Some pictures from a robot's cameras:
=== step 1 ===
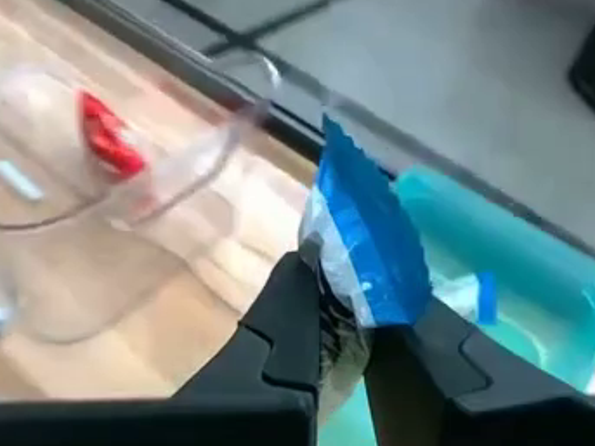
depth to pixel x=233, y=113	435 millimeters.
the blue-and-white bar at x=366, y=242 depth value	85 millimeters.
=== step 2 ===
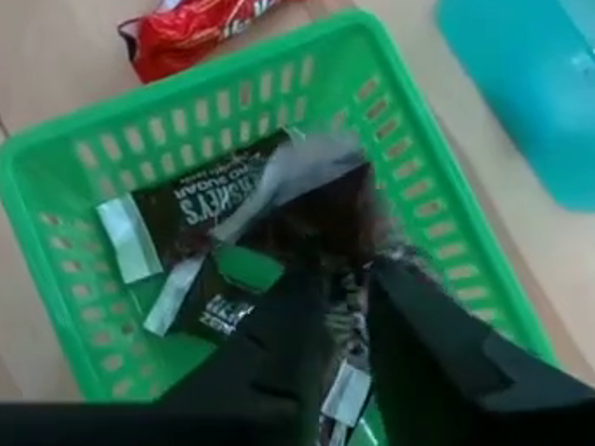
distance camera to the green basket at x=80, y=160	159 millimeters.
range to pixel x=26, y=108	198 millimeters.
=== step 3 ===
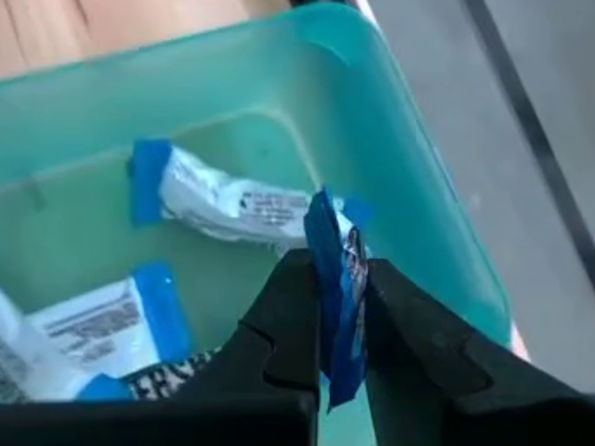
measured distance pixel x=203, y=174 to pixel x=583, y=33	1840 millimeters.
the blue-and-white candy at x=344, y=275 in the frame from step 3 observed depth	92 millimeters.
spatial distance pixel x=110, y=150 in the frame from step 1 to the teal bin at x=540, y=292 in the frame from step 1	272 millimeters.
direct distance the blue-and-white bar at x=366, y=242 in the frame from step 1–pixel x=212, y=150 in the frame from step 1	332 millimeters.
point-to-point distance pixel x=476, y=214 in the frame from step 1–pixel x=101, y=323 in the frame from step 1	212 millimeters.
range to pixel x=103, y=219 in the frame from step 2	184 millimeters.
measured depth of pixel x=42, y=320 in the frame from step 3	174 millimeters.
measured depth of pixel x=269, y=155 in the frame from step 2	198 millimeters.
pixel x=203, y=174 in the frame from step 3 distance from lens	193 millimeters.
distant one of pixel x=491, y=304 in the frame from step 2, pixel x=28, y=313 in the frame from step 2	Pixel x=28, y=313 in the frame from step 2.
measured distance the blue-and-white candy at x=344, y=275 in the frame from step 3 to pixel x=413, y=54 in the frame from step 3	1402 millimeters.
